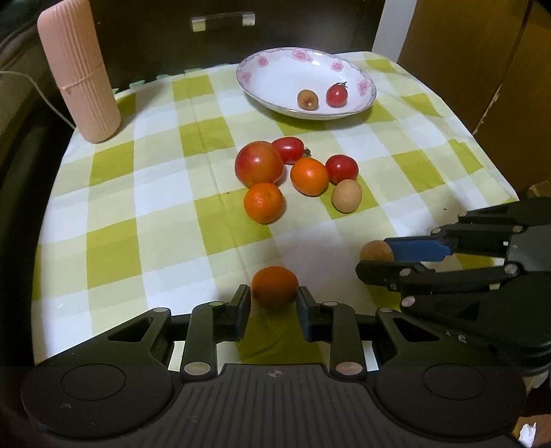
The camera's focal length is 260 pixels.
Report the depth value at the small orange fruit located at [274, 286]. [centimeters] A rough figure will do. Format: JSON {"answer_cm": 15}
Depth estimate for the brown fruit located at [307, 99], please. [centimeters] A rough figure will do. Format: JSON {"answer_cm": 27}
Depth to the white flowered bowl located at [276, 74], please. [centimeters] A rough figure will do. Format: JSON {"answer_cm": 32}
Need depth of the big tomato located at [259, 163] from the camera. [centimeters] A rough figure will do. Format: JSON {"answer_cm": 21}
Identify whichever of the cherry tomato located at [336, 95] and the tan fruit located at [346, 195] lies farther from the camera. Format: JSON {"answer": "cherry tomato"}
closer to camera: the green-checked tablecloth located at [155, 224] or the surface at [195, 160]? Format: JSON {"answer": "green-checked tablecloth located at [155, 224]"}
